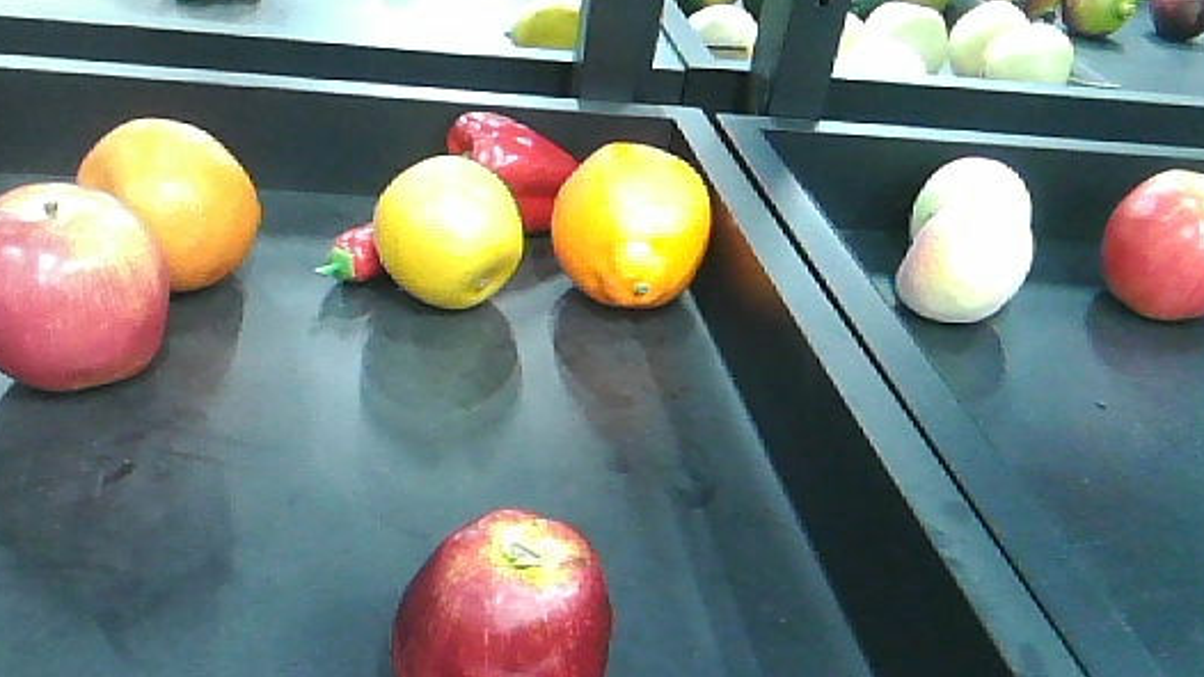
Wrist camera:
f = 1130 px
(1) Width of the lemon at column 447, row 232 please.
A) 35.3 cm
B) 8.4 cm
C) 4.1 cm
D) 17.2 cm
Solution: B
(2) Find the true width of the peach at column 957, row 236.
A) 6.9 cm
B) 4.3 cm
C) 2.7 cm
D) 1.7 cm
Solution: A
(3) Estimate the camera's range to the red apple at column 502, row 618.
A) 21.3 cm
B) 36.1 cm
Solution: B
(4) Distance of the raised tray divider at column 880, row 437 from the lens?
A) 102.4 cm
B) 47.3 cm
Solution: B
